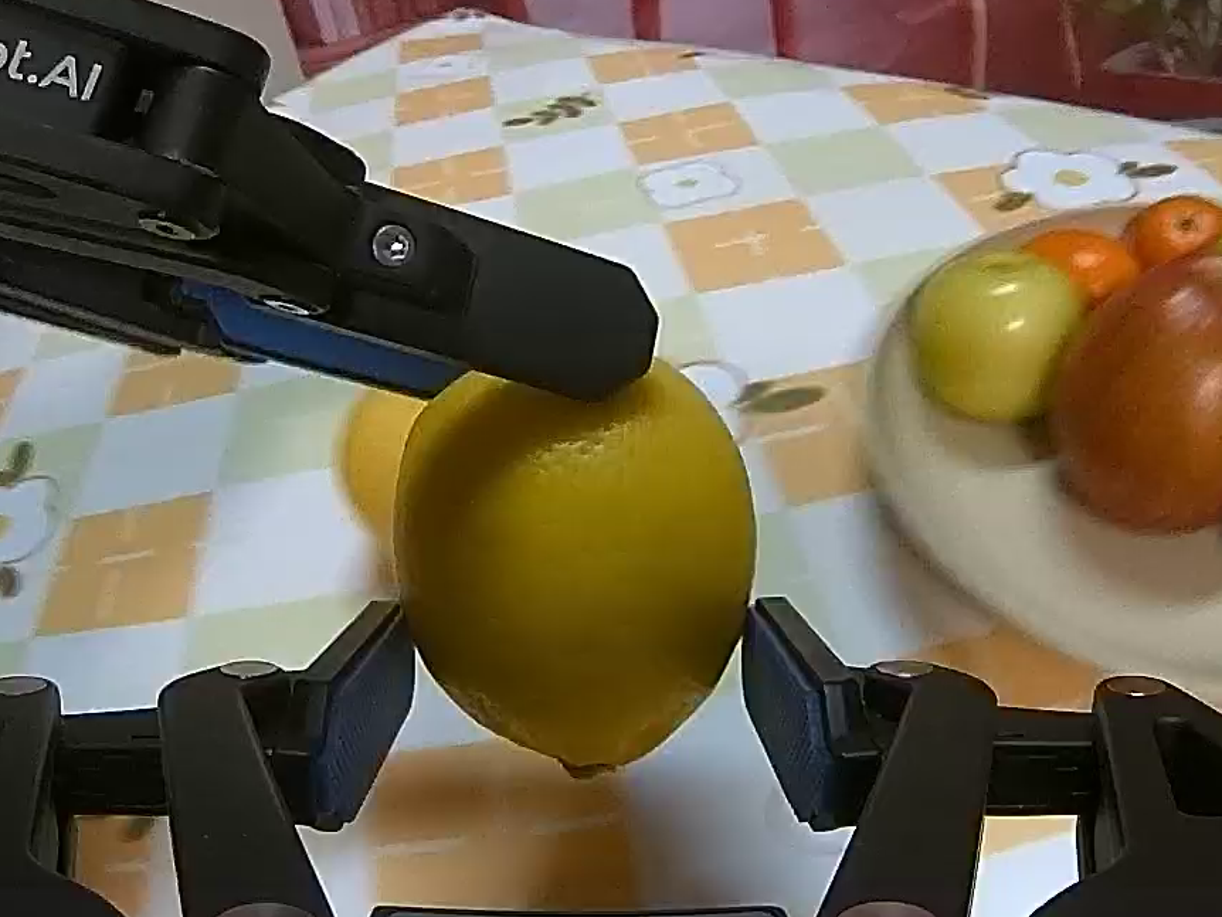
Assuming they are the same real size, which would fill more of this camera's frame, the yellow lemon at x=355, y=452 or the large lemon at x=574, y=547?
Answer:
the large lemon
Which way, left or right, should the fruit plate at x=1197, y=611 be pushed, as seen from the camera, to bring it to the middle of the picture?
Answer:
left
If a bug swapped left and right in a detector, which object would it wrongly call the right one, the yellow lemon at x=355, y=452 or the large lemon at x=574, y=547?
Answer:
the yellow lemon
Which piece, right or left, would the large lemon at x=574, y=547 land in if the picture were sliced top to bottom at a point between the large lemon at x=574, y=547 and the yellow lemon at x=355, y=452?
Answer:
right
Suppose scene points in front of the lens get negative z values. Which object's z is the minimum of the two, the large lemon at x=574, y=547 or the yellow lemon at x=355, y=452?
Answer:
the yellow lemon
